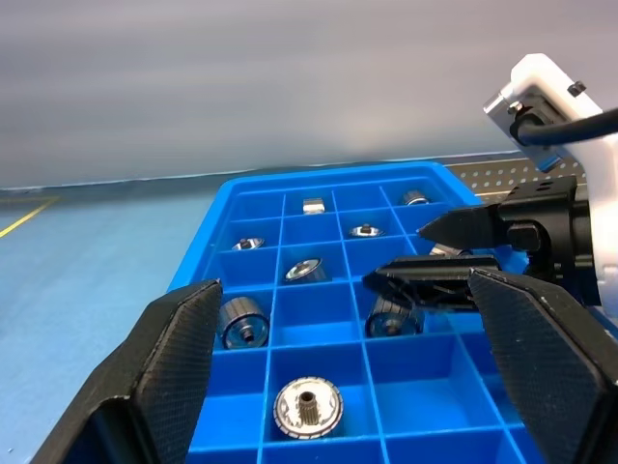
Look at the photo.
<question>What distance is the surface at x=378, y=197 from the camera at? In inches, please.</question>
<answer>around 15.5in</answer>
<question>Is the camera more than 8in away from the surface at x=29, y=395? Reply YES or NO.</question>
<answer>YES</answer>
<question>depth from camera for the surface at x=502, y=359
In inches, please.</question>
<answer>around 3.6in</answer>
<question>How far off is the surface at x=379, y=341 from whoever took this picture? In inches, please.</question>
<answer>around 8.2in</answer>
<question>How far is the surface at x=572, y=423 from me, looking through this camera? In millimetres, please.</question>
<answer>around 66mm</answer>
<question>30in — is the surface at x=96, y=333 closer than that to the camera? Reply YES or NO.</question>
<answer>YES</answer>
